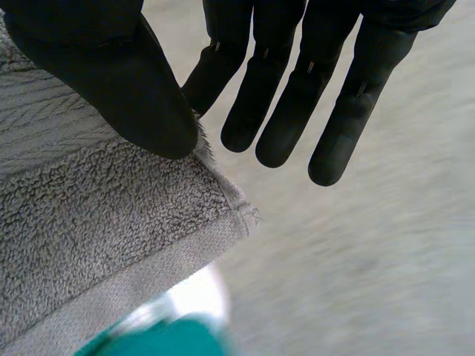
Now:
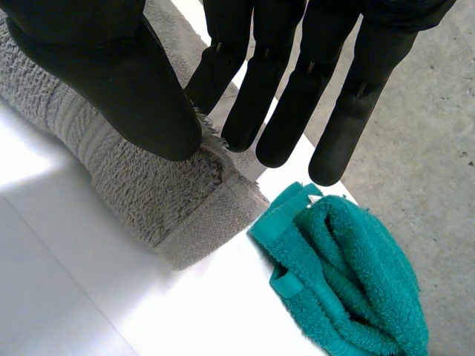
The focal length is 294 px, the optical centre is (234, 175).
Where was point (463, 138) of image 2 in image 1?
[315, 227]
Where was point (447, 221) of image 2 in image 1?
[297, 305]
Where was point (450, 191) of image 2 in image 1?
[301, 277]
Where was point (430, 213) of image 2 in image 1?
[283, 296]
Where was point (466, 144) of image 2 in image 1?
[317, 233]
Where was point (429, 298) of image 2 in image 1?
out of view
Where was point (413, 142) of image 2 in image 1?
[273, 224]
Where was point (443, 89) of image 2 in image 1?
[302, 178]
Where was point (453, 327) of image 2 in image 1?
out of view
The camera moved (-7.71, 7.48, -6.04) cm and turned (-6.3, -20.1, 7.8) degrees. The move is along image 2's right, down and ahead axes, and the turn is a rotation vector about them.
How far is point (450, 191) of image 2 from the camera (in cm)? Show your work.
Match in image 1: (301, 277)
Lens distortion: small
With the camera's turn undone = (301, 277) rotated by (6.3, 20.1, -7.8) degrees = (434, 237)
Parallax in y = 237 − 191 = 46 px
Pixels from centre = 237 − 175 = 62 px
Depth = (focal length × move down − pixels from centre × move ahead) / parallax = (294 × 7.48 − 62 × (-6.04)) / 46 = (2199.12 − (-374.48)) / 46 = 2573.6 / 46 = 55.9 cm
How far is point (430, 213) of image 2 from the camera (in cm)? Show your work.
Match in image 1: (283, 296)
Lens distortion: small
With the camera's turn undone = (283, 296) rotated by (6.3, 20.1, -7.8) degrees = (412, 258)
Parallax in y = 258 − 213 = 45 px
Pixels from centre = 258 − 175 = 83 px
Depth = (focal length × move down − pixels from centre × move ahead) / parallax = (294 × 7.48 − 83 × (-6.04)) / 45 = (2199.12 − (-501.32)) / 45 = 2700.44 / 45 = 60.0 cm
